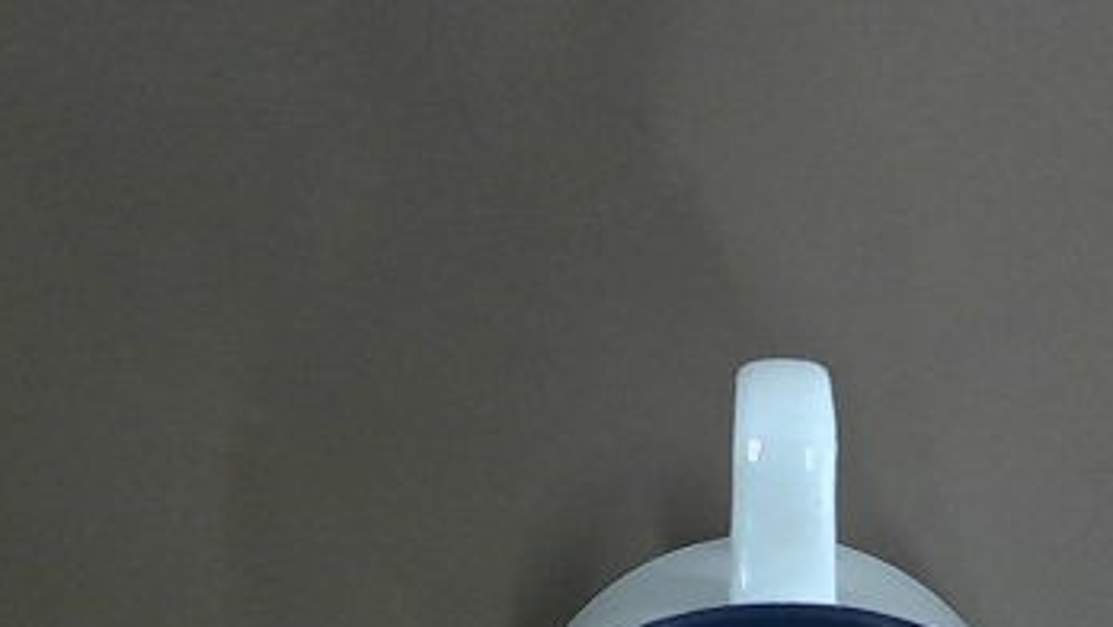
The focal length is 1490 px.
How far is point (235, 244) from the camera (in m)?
0.280
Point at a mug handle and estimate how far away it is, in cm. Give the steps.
Position in the image: (781, 529)
Edge pixels: (734, 481), (833, 481)
Apparent size = 833 − 734 = 99 px
True size ≈ 1.4 cm
Distance from the camera = focal length × true size ÷ apparent size = 1490 × 1.4 ÷ 99 = 21.1 cm
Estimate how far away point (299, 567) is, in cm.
28.5
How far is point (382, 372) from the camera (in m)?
0.281
